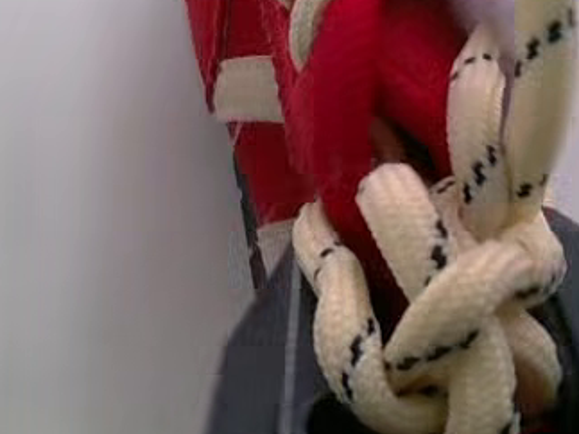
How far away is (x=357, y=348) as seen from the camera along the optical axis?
0.203 ft

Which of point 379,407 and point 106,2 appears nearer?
point 379,407

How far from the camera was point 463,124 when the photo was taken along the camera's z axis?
0.063 metres

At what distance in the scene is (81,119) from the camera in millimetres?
130

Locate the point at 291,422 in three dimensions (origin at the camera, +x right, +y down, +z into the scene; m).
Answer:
(0.000, 0.017, 0.060)

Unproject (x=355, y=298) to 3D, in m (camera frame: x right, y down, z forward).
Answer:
(0.006, 0.007, 0.066)

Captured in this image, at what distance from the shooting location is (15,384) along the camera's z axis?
118 millimetres

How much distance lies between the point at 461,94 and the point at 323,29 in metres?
0.017

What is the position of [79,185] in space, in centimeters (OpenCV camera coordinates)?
(-3.7, -0.6, 12.7)

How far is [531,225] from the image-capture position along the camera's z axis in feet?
0.204

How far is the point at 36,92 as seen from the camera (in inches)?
5.20

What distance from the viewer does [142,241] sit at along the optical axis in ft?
0.403

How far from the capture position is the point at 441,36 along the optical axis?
0.233ft

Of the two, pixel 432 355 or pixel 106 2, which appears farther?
pixel 106 2

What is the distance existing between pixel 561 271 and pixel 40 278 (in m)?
0.090

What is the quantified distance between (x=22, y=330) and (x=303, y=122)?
0.072m

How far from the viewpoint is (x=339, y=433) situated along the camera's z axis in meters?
0.065

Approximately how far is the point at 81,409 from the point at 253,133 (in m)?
0.053

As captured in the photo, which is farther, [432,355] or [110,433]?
[110,433]

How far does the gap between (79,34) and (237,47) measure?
45 mm
